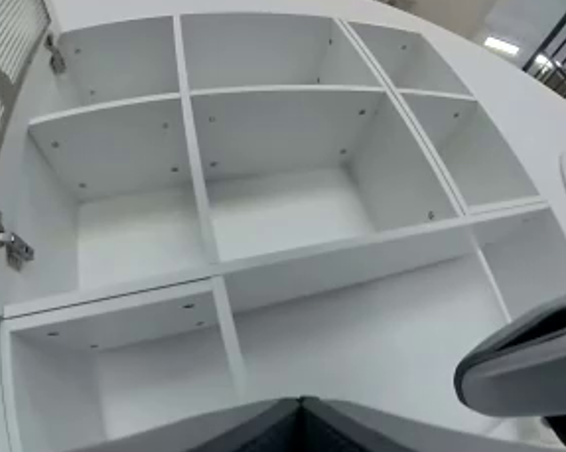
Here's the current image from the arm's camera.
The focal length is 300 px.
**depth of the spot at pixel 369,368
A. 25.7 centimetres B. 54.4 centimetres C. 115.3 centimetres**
B

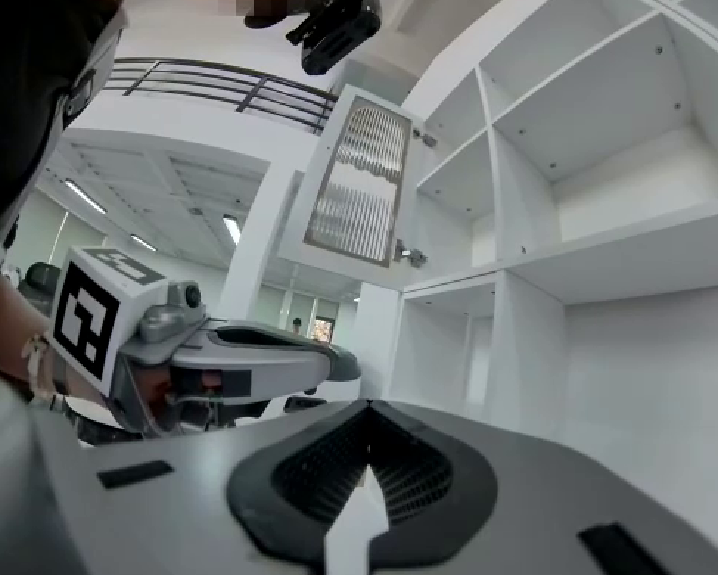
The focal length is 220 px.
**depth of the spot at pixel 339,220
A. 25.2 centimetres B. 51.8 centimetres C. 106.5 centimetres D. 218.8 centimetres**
B

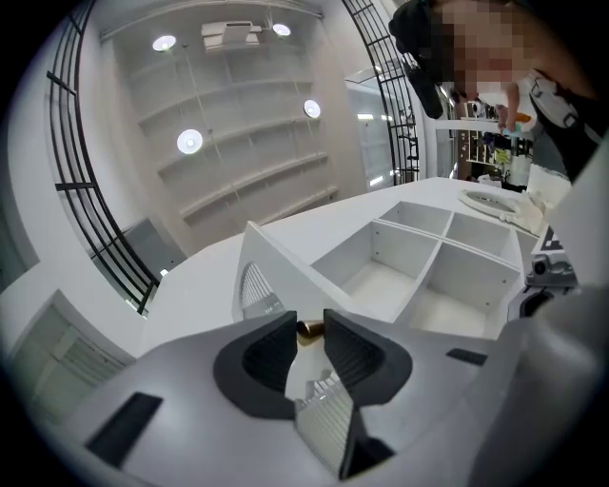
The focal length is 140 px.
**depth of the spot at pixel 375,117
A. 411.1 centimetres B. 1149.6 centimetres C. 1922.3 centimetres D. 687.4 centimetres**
A

